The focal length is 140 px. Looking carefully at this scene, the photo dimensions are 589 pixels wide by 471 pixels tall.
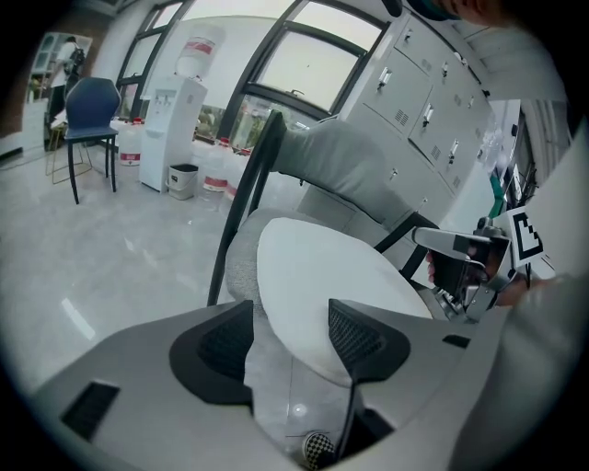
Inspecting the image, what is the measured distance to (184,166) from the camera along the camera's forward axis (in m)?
0.910

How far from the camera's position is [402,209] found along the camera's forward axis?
0.406m

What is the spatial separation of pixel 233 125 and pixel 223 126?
12.3cm

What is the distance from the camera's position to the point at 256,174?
0.213m

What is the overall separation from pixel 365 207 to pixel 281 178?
56.4 cm

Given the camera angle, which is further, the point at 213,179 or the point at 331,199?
the point at 213,179

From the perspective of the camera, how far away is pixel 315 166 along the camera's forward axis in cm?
46.2

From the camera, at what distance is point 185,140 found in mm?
800

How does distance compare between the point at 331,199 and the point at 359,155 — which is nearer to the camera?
the point at 359,155

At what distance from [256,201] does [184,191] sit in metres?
0.896

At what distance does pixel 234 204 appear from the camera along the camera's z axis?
0.728 feet

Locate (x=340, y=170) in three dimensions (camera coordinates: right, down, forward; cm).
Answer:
(17.8, -24.3, 49.1)

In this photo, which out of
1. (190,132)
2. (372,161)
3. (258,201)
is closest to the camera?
(258,201)

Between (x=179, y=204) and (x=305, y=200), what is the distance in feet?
3.058

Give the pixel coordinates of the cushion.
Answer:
(313, 277)

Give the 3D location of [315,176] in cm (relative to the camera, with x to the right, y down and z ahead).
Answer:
(7.5, -21.0, 48.0)

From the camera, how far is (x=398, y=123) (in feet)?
1.612

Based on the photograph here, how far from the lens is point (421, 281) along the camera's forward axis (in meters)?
0.891
